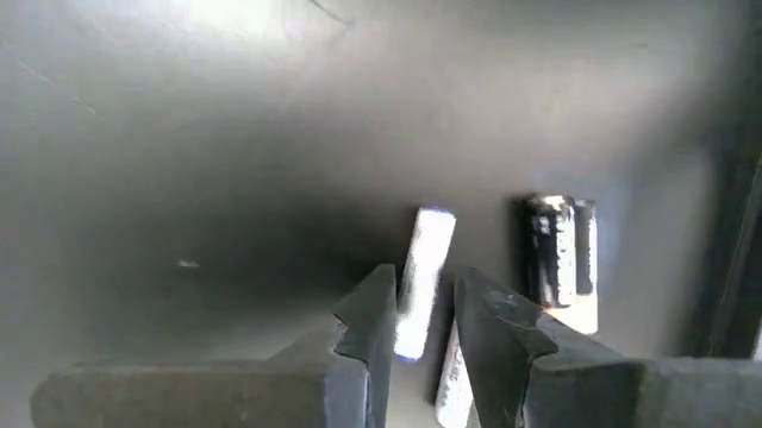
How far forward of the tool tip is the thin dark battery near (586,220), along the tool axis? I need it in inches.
~0.5 in.

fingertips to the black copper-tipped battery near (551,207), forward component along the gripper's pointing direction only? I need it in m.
~0.008 m.

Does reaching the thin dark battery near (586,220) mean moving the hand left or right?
Right.

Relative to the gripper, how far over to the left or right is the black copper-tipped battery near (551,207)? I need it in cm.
3.7 cm right.

